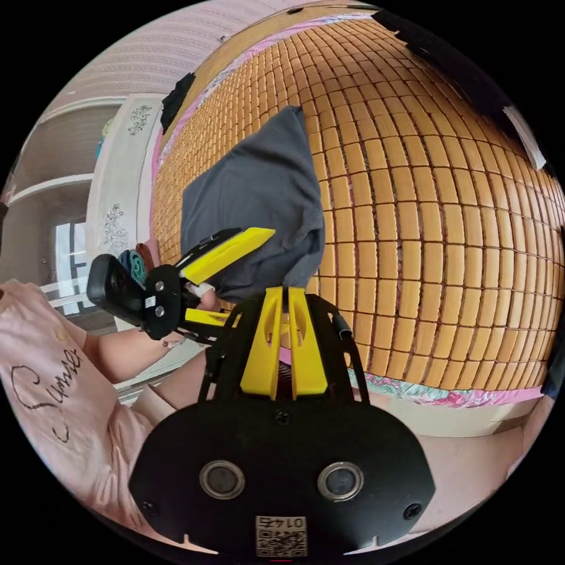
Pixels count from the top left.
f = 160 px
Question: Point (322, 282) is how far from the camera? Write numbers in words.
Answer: Eight inches

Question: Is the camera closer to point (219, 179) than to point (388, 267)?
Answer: No

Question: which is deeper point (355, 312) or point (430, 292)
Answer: Point (355, 312)

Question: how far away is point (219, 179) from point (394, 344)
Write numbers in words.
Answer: Eighteen inches

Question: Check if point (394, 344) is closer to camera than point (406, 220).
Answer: No

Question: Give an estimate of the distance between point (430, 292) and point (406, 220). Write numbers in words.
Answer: Three inches

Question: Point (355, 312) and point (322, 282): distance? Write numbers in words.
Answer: Two inches

